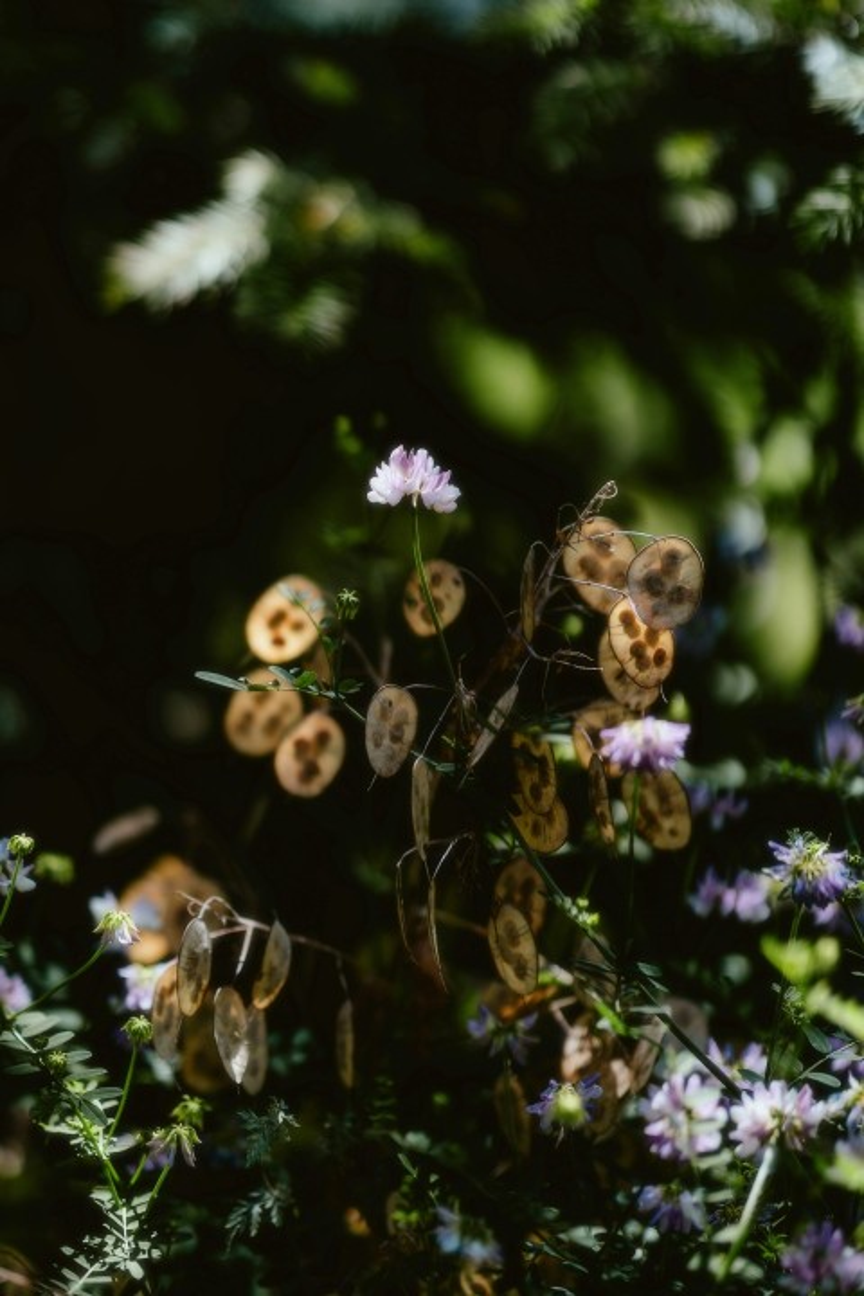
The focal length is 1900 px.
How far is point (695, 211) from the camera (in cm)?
87.9
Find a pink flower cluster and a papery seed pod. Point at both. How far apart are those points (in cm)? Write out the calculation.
Pink flower cluster: at (413, 481), depth ~ 63.4 cm
Papery seed pod: at (166, 1014), depth ~ 66.9 cm
Offset across the image ~ 20.4 cm
Depth offset = 66.9 - 63.4 = 3.5 cm
Total distance = sqrt(offset across the image**2 + depth offset**2) = sqrt(20.4**2 + 3.5**2) = 20.7 cm
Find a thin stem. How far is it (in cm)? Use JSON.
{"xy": [65, 981], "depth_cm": 65.1}
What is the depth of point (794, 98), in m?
0.903
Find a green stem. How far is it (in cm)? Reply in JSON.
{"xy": [432, 605], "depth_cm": 63.9}
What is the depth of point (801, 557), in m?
0.903
